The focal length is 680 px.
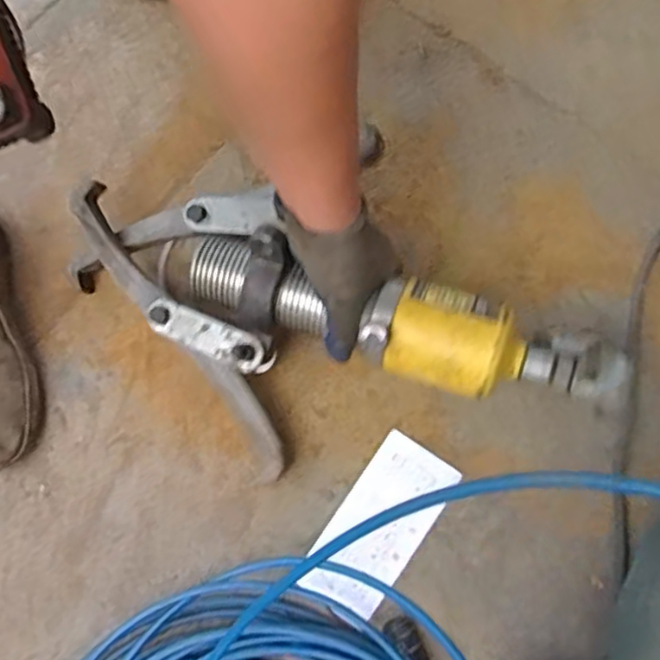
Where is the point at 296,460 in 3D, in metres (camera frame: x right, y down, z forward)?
(-0.033, 0.127, 0.663)

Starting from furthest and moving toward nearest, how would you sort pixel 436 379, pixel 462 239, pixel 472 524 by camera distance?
pixel 462 239
pixel 472 524
pixel 436 379

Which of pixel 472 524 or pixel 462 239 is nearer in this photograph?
pixel 472 524

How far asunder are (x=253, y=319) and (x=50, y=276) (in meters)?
0.275

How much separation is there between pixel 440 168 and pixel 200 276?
0.285 meters

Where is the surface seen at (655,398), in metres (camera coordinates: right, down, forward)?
(0.308, 0.065, 0.641)

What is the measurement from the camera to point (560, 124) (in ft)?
2.400

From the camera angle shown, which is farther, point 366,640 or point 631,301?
point 631,301

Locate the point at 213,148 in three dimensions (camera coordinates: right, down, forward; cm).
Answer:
(-13.1, -20.5, 76.2)

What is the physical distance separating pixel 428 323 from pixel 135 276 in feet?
0.988

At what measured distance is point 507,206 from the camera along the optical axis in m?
0.713

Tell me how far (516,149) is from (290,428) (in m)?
0.383

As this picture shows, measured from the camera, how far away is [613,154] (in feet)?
2.383

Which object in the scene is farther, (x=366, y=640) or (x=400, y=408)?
(x=400, y=408)

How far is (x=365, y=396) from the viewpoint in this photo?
0.670m

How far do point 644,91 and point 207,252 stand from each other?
50.3 cm

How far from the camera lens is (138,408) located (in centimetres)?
69.2

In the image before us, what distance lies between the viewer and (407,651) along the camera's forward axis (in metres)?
0.582

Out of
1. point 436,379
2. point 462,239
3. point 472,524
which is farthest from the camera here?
point 462,239

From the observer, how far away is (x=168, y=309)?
65.2cm

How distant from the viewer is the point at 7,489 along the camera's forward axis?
0.678 meters

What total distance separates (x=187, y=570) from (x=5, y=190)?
46.1cm

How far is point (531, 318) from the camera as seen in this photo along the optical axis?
674mm
